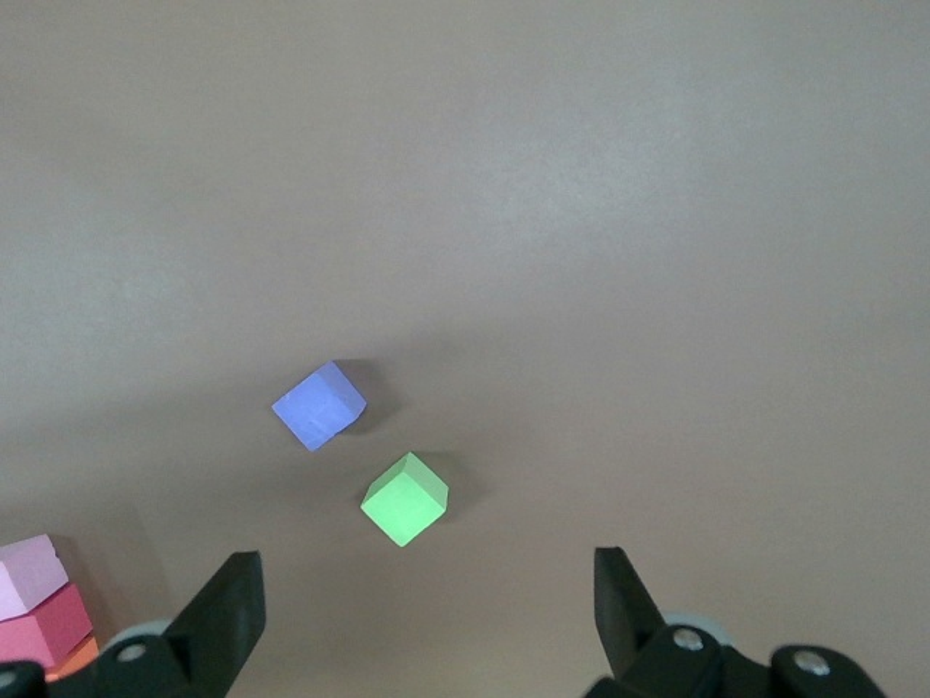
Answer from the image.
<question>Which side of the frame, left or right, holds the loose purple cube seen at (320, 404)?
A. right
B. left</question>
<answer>B</answer>
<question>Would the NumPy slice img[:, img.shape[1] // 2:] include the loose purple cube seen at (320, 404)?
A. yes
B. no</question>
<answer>B</answer>
